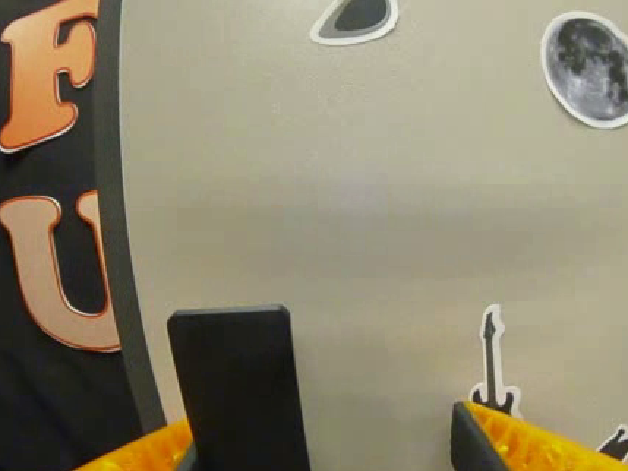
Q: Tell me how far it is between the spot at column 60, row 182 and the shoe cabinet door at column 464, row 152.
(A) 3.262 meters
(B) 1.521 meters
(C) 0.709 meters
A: (C)
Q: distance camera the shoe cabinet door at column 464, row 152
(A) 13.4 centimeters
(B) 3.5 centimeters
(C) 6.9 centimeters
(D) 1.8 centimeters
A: (A)
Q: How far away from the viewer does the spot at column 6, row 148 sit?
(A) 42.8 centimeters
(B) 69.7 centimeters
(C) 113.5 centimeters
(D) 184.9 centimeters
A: (B)
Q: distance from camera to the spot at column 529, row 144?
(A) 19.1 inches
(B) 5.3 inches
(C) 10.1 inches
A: (B)
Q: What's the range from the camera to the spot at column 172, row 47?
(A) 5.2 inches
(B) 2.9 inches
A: (A)
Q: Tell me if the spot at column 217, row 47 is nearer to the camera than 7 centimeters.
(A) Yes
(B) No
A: (B)
